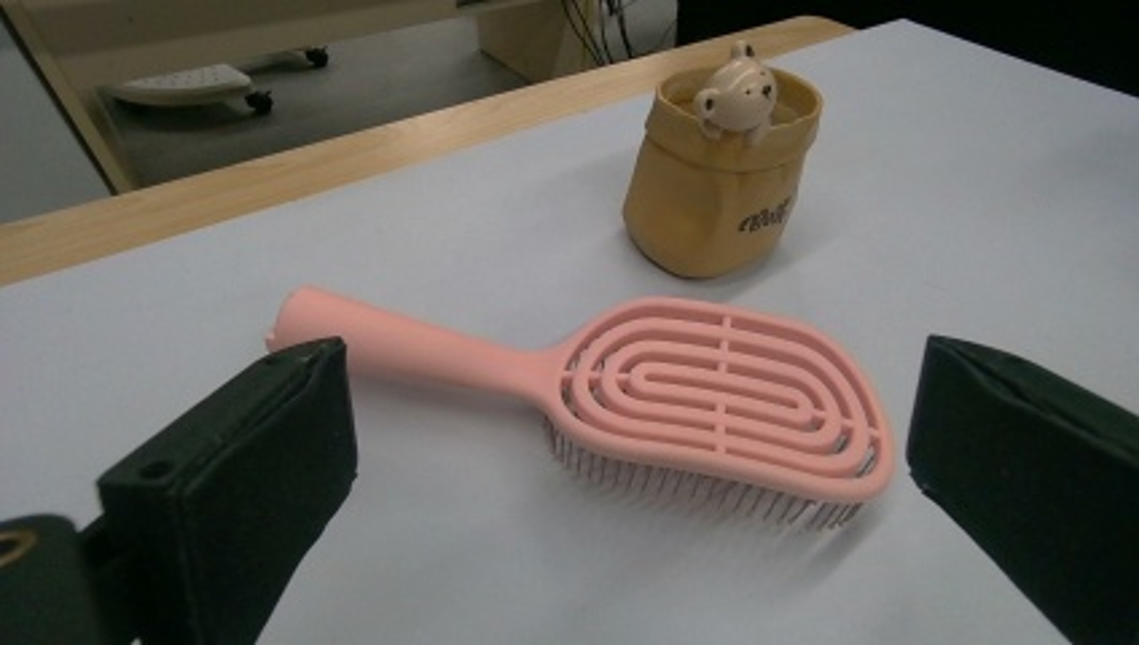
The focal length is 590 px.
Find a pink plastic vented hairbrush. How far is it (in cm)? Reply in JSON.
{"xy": [702, 396], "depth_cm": 19.4}
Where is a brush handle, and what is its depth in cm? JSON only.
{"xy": [401, 348], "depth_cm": 21.5}
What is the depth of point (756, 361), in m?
0.205
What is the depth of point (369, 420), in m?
0.223
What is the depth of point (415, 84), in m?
1.840
